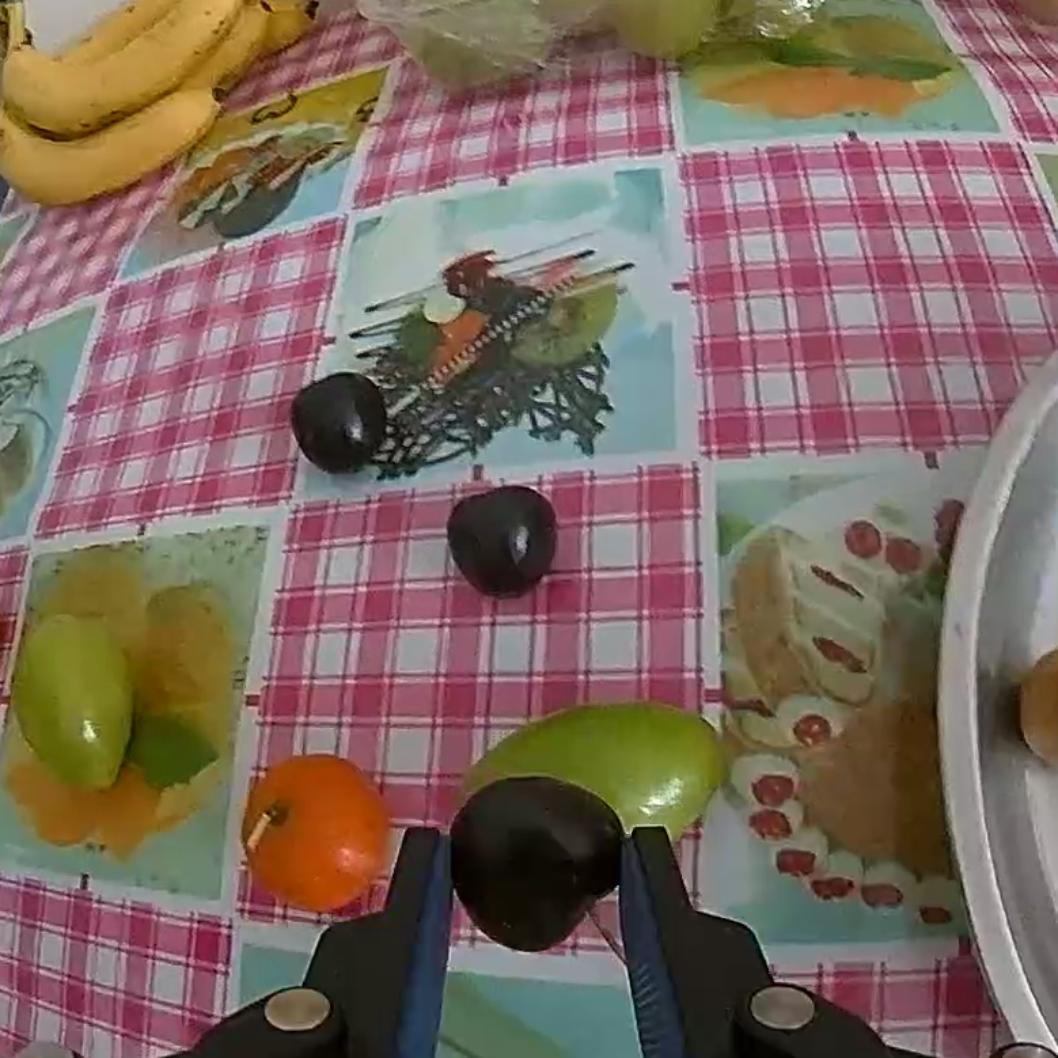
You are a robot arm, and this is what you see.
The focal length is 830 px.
If image x increased to the left instead, would the x of the tangerine near (315,831) minus the x of the dark plum be negative or positive?
A: negative
B: positive
B
If a background remover erased everything farther away than the nearer of the tangerine near (315,831) and the dark plum, would the tangerine near (315,831) survive?
A: no
B: yes
A
From which side of the photo should a sideways-moving cover start so that the tangerine near (315,831) stays visible longer than the dark plum, left or right?
A: left
B: right
B
In 'the dark plum is ___ the camera than the tangerine near (315,831)', which phrase, closer to or farther from, would make the sentence wrong?
A: farther from
B: closer to
A
